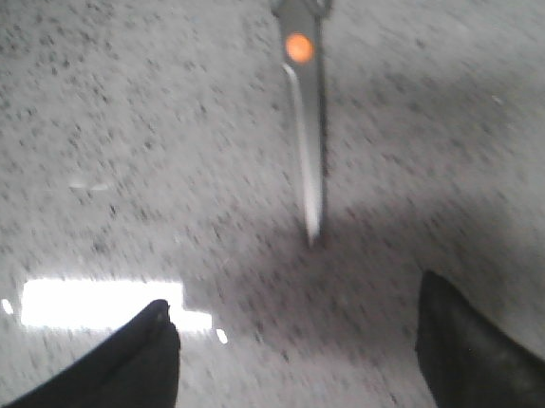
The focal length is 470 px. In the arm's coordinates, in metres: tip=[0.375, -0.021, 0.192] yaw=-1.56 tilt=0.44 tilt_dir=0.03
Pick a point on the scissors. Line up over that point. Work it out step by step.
Scissors: at (299, 6)
Spot straight below the gripper: (303, 292)
Offset right in the image ~ 0.000 m
Offset up in the image ~ 0.119 m
Image right, in the arm's axes = (cos(yaw), sin(yaw)) = (cos(-1.56), sin(-1.56)) = (0.011, -1.000)
Image up, in the arm's axes = (-sin(yaw), cos(yaw)) = (1.000, 0.011)
Move = offset right * image right + offset up * image up = 0.000 * (0.011, -1.000) + 0.119 * (1.000, 0.011) = (0.119, 0.001) m
New position = tip + move = (0.375, -0.021) + (0.119, 0.001) = (0.494, -0.020) m
Length of the move = sqrt(0.119**2 + 0.001**2) = 0.119 m
Lined up to begin with (within 0.02 m)? 0.119 >= 0.02, so no
